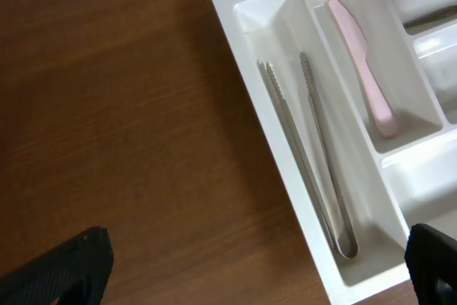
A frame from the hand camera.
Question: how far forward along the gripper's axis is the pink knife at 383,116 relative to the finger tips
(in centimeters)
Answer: Around 25.9 centimeters forward.

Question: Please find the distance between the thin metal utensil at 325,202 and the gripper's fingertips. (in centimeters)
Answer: Something like 26.4 centimeters.

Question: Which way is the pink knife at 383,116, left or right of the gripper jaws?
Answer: From what I can see, right.

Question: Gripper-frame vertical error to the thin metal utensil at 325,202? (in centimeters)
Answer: Move 14.9 centimeters down.

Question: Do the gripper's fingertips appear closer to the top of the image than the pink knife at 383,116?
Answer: No.

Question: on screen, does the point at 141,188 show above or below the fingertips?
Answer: The point at 141,188 appears above the fingertips in the frame.

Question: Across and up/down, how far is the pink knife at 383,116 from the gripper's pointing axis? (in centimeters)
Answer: Go 14.0 centimeters right and 6.9 centimeters down.

